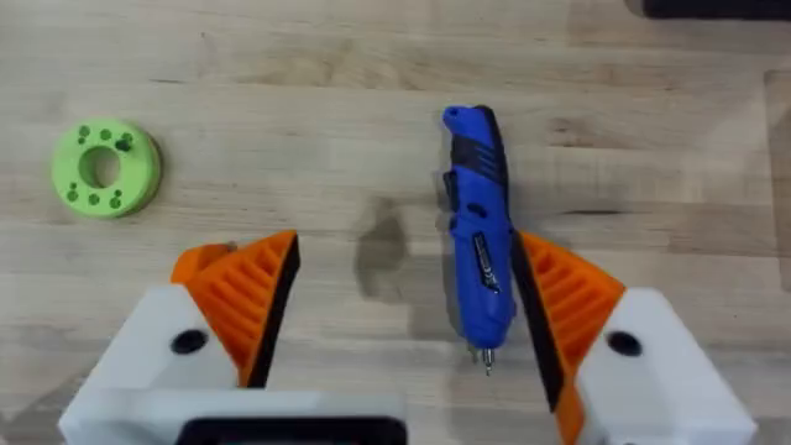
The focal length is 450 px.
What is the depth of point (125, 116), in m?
0.420
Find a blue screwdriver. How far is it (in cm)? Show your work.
Position in the image: (476, 178)
Edge pixels: (469, 107), (491, 368)
Apparent size = √((491 − 469)² + (368 − 107)²) = 262 px
Actual size ≈ 23.4 cm
Distance from the camera = focal length × actual size ÷ apparent size = 450 × 23.4 ÷ 262 = 40.2 cm
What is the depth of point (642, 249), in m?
0.416
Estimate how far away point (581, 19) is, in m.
0.420
